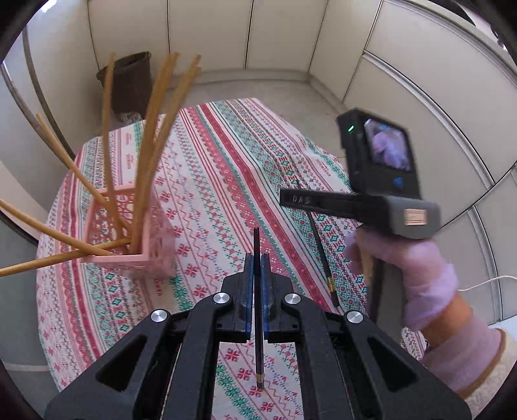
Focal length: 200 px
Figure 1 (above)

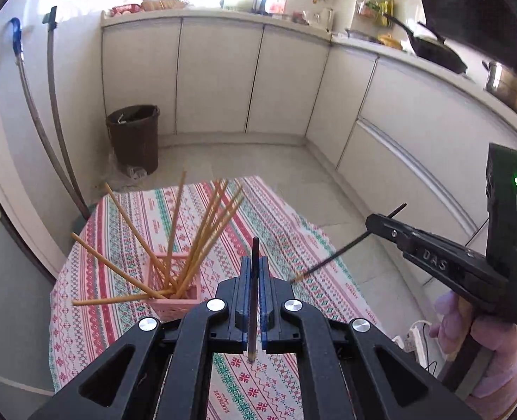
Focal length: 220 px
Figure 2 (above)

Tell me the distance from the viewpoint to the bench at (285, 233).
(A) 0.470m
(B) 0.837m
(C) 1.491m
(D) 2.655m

A

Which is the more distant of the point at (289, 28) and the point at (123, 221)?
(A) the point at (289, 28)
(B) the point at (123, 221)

A

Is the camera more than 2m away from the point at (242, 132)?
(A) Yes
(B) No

B

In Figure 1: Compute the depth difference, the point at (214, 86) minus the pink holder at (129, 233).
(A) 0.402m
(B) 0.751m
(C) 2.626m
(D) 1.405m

B

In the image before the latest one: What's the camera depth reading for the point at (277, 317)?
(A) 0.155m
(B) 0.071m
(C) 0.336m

B

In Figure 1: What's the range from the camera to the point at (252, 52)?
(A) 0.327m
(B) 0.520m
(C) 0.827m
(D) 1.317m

C

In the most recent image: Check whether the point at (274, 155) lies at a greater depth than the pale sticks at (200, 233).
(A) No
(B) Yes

B

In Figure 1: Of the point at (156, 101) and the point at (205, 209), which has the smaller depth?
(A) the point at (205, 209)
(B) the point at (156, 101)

B

